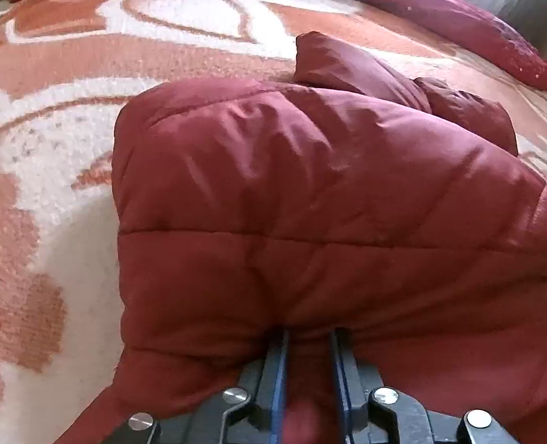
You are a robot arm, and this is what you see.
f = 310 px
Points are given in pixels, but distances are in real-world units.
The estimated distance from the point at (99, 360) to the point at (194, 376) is 6.8 centimeters.
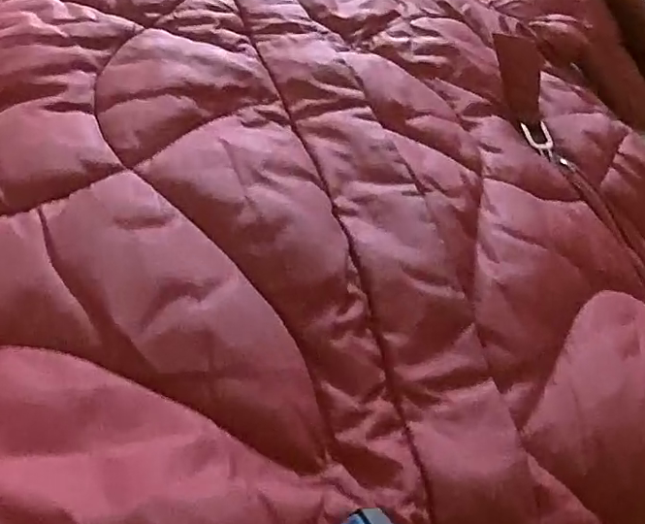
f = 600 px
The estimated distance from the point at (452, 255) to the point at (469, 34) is 20.8 centimeters.
